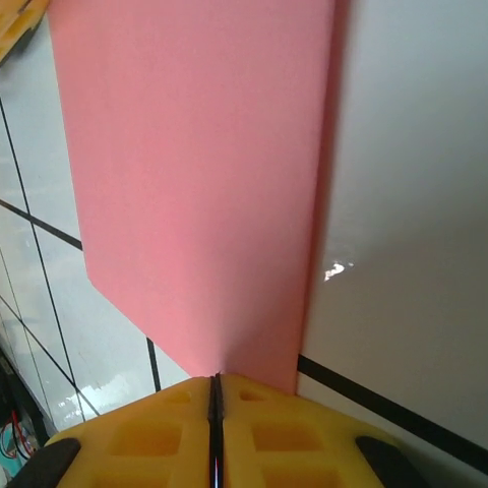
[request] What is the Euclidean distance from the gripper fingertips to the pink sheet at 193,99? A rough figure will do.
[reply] Estimated at 0.07 meters.
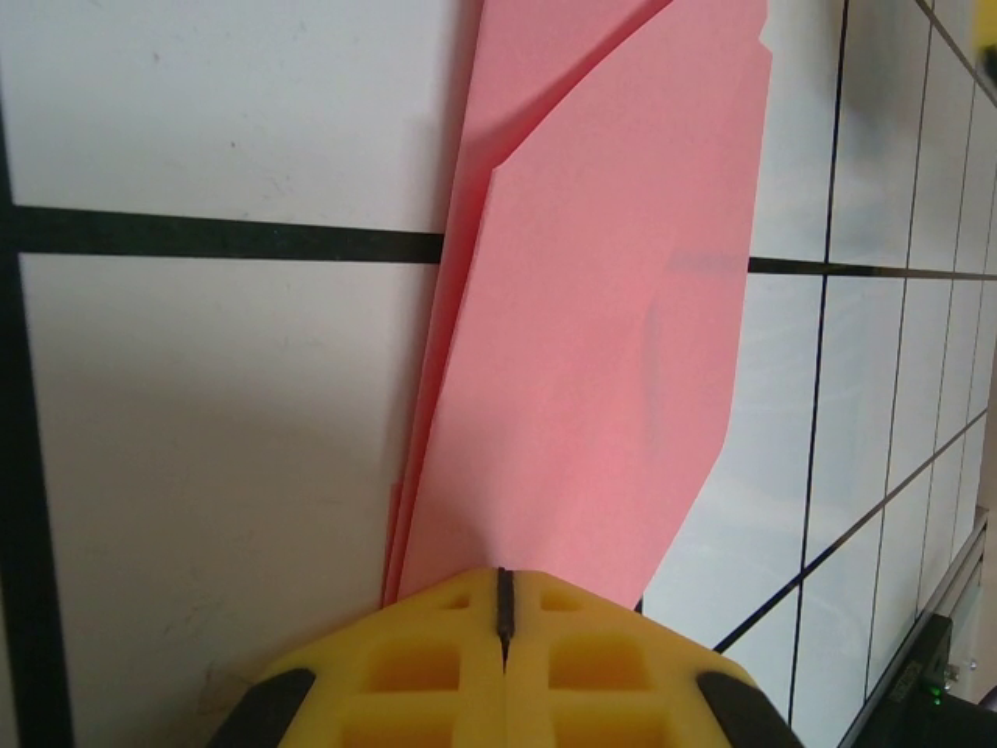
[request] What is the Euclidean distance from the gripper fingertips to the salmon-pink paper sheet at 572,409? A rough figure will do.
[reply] Estimated at 0.03 meters.
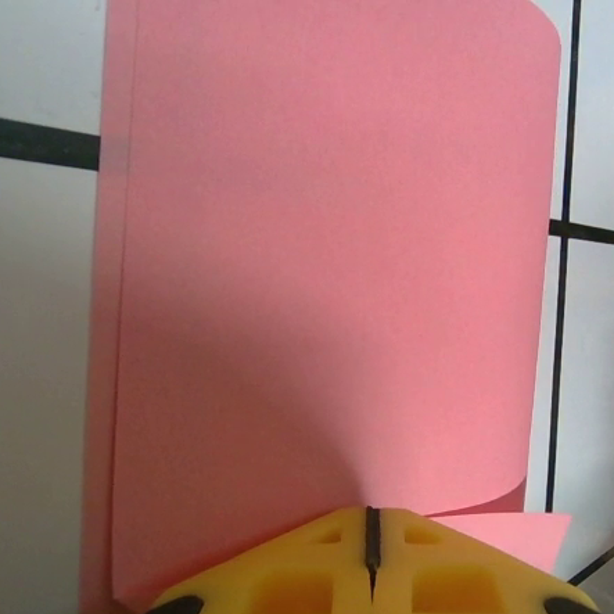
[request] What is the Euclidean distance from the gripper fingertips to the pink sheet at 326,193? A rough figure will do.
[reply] Estimated at 0.06 meters.
